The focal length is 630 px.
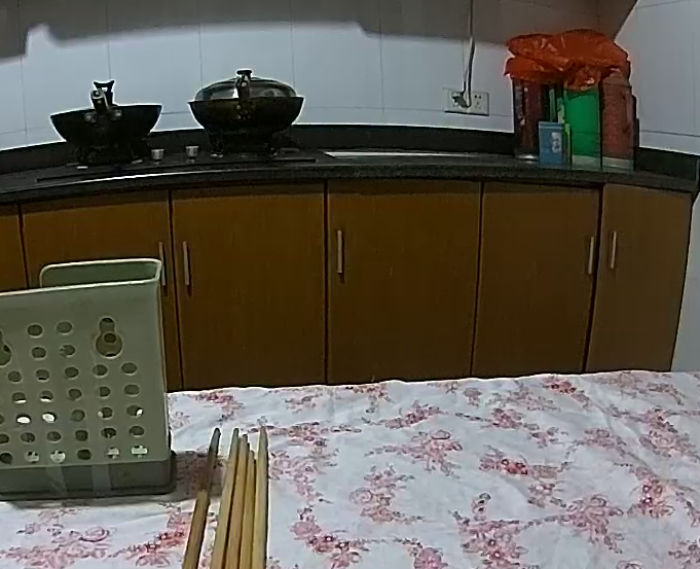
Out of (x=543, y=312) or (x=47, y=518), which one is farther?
(x=543, y=312)

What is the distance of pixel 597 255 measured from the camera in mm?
1755

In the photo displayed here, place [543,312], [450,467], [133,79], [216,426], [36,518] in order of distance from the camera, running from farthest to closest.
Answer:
[133,79] → [543,312] → [216,426] → [450,467] → [36,518]

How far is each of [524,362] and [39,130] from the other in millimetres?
1682

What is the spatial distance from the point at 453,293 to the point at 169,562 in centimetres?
143.3

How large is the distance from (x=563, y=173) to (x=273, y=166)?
79.3cm

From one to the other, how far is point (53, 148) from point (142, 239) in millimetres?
689

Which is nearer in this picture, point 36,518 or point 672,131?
point 36,518

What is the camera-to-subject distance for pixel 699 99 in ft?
5.652

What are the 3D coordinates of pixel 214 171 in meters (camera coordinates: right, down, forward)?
(-0.317, -0.278, 1.488)

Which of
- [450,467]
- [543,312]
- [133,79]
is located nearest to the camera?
[450,467]

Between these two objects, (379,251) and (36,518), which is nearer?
(36,518)

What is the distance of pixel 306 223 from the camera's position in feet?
5.140

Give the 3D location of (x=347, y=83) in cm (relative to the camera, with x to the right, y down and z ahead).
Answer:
(1.2, -67.9, 206.9)

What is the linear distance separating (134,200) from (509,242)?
97.6 cm

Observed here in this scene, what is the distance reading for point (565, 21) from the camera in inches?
85.70

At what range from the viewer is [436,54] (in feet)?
6.917

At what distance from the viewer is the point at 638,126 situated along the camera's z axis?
2.050 meters

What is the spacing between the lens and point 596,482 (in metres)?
0.419

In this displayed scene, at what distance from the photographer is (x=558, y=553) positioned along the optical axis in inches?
13.20

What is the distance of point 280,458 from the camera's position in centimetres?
43.9

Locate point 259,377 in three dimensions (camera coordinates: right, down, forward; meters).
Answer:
(-0.236, 0.241, 1.629)

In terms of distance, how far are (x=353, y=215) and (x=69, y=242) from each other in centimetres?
70.4
